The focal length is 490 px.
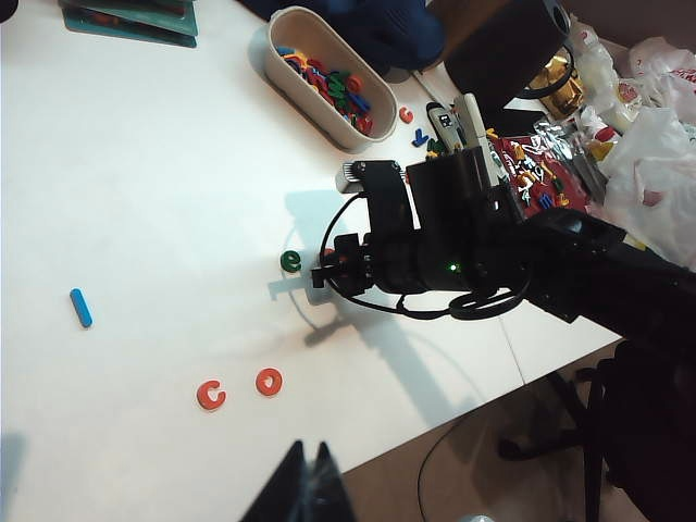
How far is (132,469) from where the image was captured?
37.9 centimetres

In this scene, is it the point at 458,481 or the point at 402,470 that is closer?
the point at 402,470

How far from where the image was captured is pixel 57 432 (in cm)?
36.0

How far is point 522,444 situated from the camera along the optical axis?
1.794m

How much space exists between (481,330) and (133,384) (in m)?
0.437

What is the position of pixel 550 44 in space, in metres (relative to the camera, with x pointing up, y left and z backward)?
(0.344, -0.305, -0.782)

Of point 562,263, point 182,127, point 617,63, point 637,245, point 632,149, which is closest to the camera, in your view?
point 562,263

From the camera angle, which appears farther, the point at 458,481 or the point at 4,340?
the point at 458,481

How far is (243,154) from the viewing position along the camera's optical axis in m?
0.541

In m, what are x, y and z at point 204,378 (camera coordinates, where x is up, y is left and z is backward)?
(-0.102, 0.133, -0.433)

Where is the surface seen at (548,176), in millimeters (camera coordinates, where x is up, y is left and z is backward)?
(158, -352, -910)

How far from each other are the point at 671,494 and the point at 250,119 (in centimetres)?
119.2

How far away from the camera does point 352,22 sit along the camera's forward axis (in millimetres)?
632

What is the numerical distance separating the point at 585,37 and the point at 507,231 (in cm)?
95.7

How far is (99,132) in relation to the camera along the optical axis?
1.500ft

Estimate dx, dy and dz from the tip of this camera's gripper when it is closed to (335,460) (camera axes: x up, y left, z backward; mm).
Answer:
(-152, 12, -379)

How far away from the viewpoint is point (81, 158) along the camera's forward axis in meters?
0.439

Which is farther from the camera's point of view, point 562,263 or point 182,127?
point 182,127

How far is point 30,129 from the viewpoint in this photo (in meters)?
0.422

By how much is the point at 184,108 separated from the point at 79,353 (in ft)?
0.885

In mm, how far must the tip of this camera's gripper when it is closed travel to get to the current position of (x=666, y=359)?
286

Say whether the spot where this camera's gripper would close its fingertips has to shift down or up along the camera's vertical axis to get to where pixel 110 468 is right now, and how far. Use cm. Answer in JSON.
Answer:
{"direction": "down", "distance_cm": 11.6}

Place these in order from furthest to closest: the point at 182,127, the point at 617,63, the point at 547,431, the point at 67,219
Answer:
the point at 547,431
the point at 617,63
the point at 182,127
the point at 67,219

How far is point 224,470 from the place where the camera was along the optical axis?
1.365 ft

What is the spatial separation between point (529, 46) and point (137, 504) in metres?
0.800

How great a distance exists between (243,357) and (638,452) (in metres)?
1.127

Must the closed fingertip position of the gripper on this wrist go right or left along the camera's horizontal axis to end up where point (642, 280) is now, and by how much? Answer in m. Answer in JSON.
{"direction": "right", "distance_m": 0.184}
